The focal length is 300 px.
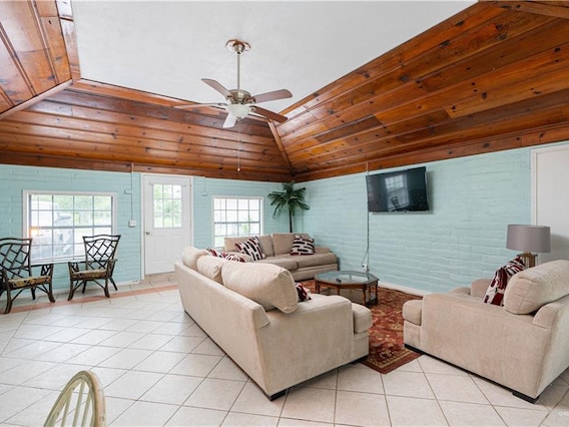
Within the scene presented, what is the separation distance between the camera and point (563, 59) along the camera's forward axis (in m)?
2.73

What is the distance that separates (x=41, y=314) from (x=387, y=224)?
544 cm

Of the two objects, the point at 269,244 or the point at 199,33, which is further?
the point at 269,244

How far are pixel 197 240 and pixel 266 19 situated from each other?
4.85 metres

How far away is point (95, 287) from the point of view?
5567 mm

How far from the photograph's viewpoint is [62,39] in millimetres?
3016

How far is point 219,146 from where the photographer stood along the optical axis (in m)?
6.10

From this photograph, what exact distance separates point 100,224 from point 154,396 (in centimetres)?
433

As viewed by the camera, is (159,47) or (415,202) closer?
(159,47)

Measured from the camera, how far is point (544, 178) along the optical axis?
137 inches

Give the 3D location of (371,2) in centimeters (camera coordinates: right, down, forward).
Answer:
(74, -179, 253)

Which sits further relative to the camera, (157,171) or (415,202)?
(157,171)

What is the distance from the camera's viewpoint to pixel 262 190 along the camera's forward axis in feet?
24.5

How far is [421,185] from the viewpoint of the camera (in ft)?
15.5

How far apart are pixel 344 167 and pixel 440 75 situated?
3028mm

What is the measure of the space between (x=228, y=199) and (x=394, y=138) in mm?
3926

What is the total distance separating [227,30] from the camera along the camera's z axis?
289cm

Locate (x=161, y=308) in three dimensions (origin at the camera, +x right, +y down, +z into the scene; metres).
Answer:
(-1.77, 1.38, 4.45)

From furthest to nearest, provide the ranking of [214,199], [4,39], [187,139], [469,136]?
1. [214,199]
2. [187,139]
3. [469,136]
4. [4,39]

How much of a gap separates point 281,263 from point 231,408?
348 cm

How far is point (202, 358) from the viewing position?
292 centimetres

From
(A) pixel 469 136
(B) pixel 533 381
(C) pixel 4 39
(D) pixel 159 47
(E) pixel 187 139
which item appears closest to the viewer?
(B) pixel 533 381

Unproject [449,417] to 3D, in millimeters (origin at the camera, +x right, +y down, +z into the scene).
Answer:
(1119, 1382, 2000)
